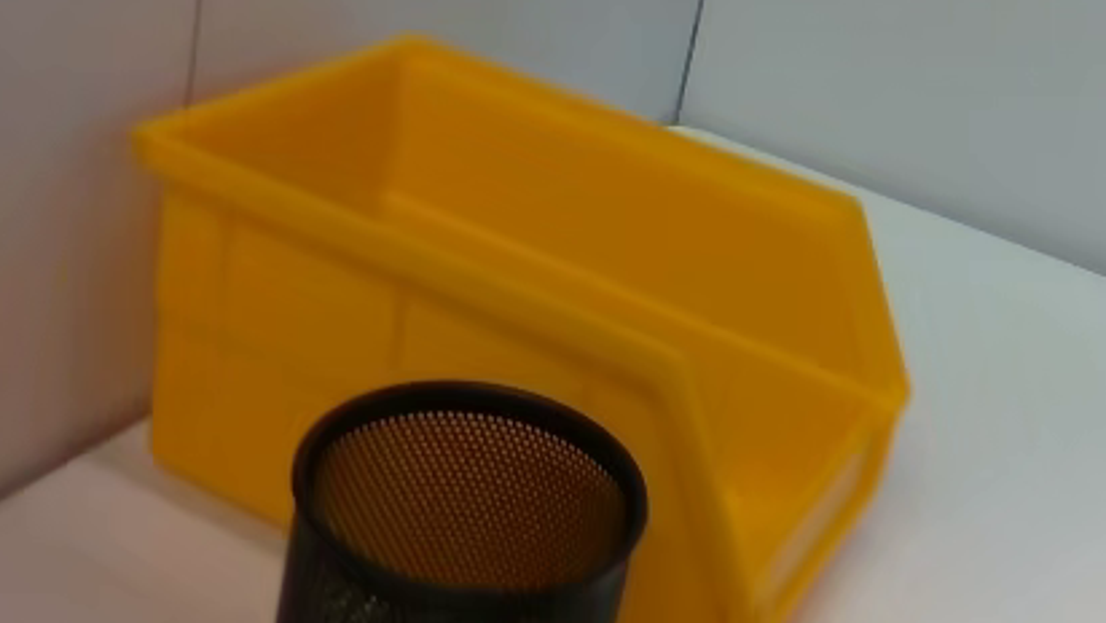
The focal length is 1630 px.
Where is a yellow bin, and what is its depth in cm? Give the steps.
Position in the image: (680, 275)
Endpoints: (162, 231), (870, 491)
Size in pixels = sqrt((870 - 162)**2 + (491 - 231)**2) = 754 px
Real size ~ 23.7 cm
Distance from the camera = focal length * real size / size in pixels = 1630 * 23.7 / 754 = 51.2 cm
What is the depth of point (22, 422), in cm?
50.4
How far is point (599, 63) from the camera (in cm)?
80.8
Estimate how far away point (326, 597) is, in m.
0.356
